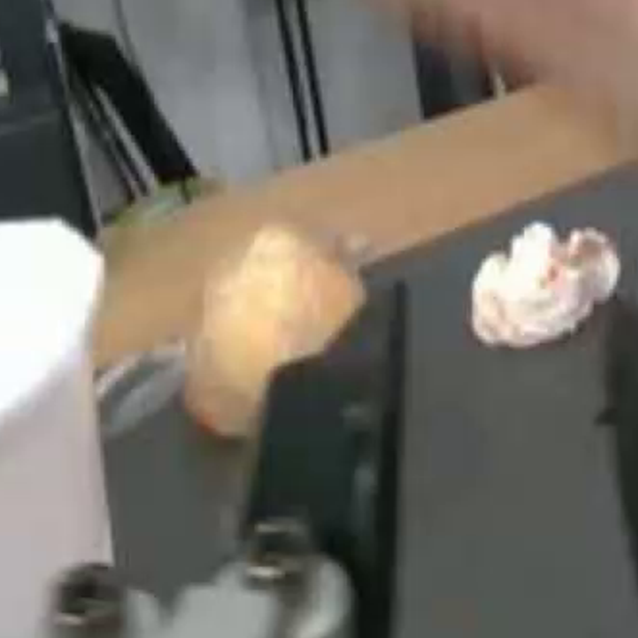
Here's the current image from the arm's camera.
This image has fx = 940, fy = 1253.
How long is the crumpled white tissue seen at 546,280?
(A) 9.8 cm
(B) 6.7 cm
(B) 6.7 cm
